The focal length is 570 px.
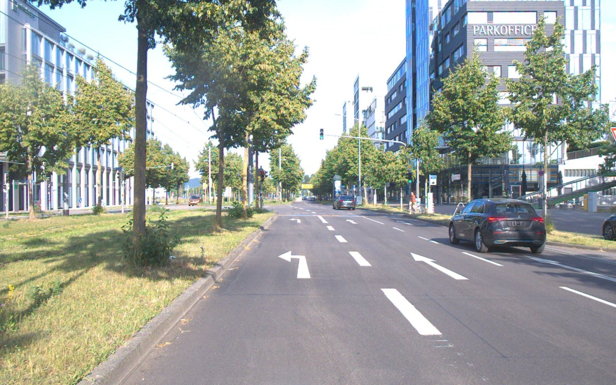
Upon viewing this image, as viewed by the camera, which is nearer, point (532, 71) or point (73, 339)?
point (73, 339)

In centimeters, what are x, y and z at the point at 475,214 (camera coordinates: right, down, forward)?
(479, 59, 1629)

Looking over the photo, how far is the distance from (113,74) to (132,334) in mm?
38002

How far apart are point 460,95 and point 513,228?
16.3 metres

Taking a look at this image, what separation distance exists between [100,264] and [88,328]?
589cm

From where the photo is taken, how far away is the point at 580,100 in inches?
822

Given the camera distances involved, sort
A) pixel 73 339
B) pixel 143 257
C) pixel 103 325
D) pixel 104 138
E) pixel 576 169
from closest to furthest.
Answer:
pixel 73 339
pixel 103 325
pixel 143 257
pixel 104 138
pixel 576 169

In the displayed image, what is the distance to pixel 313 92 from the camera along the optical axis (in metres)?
30.8

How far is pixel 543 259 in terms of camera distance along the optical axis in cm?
1419

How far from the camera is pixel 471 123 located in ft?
97.3

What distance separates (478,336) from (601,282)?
5.46 metres

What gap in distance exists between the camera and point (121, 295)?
7611 millimetres

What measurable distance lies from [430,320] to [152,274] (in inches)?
183

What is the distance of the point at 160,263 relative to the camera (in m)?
10.3

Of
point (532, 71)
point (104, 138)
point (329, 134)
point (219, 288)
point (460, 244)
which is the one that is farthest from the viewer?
point (329, 134)

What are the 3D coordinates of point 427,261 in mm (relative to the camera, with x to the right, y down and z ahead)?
(2752, 1520, 13168)

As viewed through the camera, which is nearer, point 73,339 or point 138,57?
point 73,339

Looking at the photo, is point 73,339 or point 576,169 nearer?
point 73,339

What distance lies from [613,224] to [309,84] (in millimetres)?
16803

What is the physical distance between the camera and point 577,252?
15.9 metres

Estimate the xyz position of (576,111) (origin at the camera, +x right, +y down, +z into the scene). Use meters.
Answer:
(9.71, -2.80, 20.63)

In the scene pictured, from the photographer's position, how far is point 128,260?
38.8 ft

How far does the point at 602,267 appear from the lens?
41.5ft
